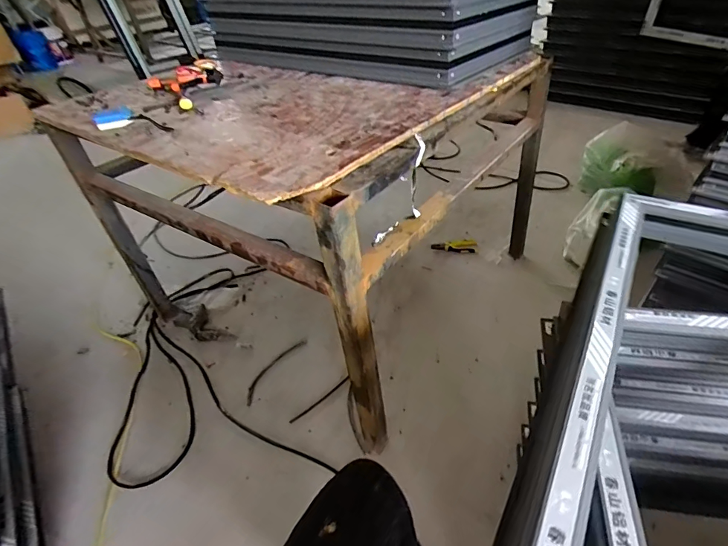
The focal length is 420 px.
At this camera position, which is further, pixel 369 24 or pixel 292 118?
pixel 369 24

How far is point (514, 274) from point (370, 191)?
3.495 ft

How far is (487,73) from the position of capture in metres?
1.036

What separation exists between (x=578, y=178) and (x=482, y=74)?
1.241m

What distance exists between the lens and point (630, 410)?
0.717 metres

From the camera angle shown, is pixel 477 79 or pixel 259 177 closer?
pixel 259 177

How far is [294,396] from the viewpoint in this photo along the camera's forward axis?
48.98 inches

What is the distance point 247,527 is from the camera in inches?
38.36

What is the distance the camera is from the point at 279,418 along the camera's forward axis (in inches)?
46.76

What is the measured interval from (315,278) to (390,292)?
2.361 feet

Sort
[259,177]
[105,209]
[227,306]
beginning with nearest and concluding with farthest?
[259,177] < [105,209] < [227,306]

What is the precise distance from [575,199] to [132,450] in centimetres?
192.9

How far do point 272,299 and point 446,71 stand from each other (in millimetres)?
960

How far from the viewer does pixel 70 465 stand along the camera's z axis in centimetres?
114.5

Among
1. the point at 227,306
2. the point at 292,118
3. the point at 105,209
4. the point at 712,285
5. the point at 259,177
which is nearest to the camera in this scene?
the point at 259,177

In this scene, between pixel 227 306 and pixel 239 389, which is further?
pixel 227 306

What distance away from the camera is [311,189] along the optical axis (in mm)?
654

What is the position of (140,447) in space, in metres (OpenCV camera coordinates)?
(-0.562, 0.446, 1.145)

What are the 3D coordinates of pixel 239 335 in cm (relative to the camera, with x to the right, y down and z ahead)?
(-40.7, 20.7, 145.8)

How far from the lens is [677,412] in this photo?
2.303ft

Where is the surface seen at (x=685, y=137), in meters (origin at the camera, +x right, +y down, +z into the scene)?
(1.630, -0.690, 1.959)

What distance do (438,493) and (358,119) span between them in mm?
893

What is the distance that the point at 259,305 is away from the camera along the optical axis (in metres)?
1.545
